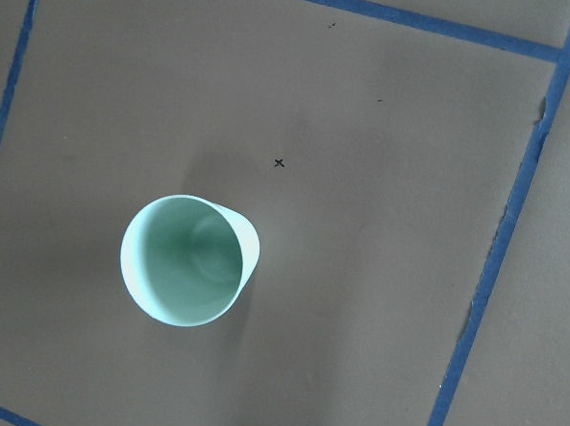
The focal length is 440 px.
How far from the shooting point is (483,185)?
0.305 m

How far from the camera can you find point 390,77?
31.3 centimetres

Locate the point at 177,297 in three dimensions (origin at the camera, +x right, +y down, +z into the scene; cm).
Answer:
(-7.0, 5.5, 28.8)

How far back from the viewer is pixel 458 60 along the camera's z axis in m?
0.306

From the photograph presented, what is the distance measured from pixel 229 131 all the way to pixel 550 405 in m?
0.295

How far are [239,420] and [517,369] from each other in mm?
203

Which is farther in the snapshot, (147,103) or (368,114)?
(147,103)

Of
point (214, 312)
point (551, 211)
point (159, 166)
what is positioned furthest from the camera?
point (159, 166)

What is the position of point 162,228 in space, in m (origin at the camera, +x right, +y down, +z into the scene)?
(-0.081, 0.011, 0.294)

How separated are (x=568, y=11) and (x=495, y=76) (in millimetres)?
61

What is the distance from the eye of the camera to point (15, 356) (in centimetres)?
36.9

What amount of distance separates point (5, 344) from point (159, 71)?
0.857 ft

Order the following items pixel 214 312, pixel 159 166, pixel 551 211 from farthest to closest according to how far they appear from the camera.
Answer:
pixel 159 166, pixel 551 211, pixel 214 312

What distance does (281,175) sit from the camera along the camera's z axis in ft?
1.077

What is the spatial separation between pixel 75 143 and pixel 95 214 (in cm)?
5.9

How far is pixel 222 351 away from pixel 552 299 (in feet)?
0.774

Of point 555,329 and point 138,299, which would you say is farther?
point 555,329

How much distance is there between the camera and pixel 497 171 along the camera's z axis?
303mm

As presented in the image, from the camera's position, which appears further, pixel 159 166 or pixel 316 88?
pixel 159 166

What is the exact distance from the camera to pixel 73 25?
1.160 feet

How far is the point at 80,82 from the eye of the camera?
354 millimetres

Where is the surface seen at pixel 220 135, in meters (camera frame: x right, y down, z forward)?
(-0.049, -0.058, 0.335)

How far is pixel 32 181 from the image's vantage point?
363 millimetres
